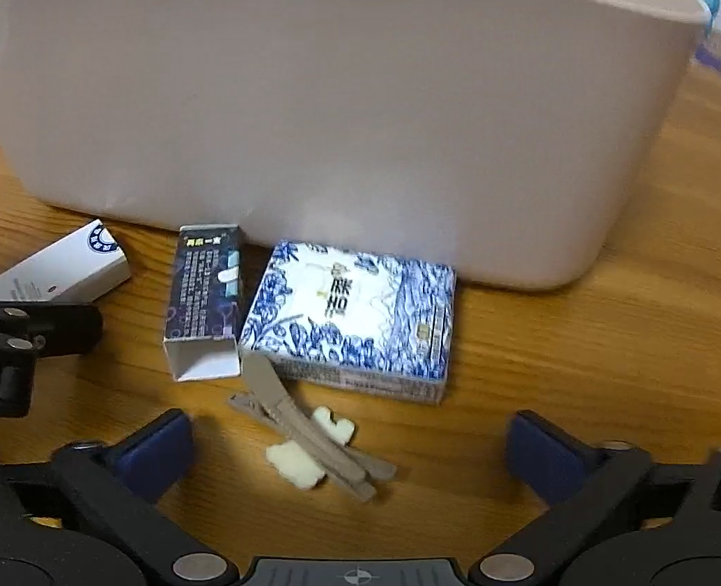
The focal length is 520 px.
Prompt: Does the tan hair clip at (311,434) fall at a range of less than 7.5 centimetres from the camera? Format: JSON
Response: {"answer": false}

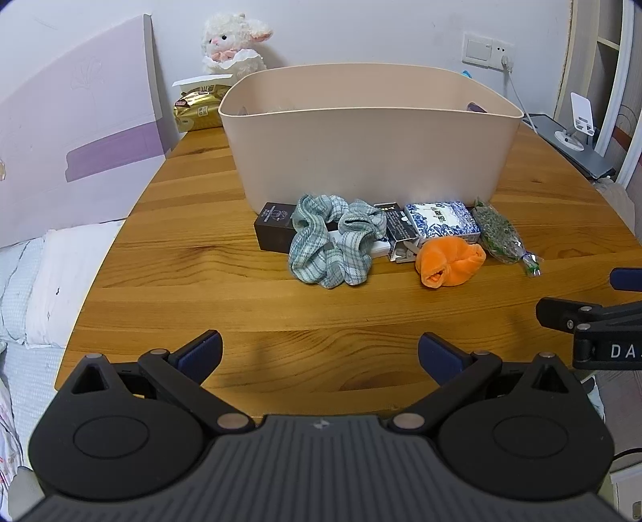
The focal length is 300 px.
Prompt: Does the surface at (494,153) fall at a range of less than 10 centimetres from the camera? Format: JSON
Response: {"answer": false}

